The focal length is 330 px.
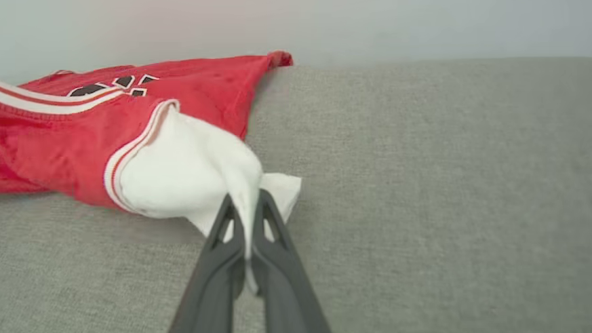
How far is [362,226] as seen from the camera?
19.6 cm

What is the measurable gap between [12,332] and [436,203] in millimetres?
253

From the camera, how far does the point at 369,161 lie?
0.23 m

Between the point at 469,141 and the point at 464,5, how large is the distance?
28.8 centimetres

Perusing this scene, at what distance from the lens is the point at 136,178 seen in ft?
0.49

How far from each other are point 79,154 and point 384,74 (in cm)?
26.3

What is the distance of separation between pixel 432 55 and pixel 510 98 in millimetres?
241

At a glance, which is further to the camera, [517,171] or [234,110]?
[234,110]

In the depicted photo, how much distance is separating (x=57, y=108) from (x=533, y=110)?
0.35 meters

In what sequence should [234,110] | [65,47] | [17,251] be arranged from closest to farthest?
1. [17,251]
2. [234,110]
3. [65,47]

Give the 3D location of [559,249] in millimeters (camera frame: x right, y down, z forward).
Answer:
(135, 43, 186)

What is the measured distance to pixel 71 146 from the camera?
195 mm

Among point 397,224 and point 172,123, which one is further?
point 397,224

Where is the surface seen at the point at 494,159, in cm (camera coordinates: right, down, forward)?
(12.6, -0.5, 23.2)

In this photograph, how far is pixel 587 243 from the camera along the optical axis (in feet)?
0.62

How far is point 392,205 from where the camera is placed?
0.678ft

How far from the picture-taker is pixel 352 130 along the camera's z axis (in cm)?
25.6

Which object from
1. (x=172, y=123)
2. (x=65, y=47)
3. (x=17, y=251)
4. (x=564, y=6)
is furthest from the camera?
(x=65, y=47)

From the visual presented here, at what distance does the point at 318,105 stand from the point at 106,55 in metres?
0.44

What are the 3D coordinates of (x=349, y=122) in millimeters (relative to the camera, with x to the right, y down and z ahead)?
(40, -34, 264)

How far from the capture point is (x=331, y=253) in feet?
0.60

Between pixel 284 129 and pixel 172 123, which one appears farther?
pixel 284 129

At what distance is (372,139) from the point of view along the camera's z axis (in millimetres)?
249
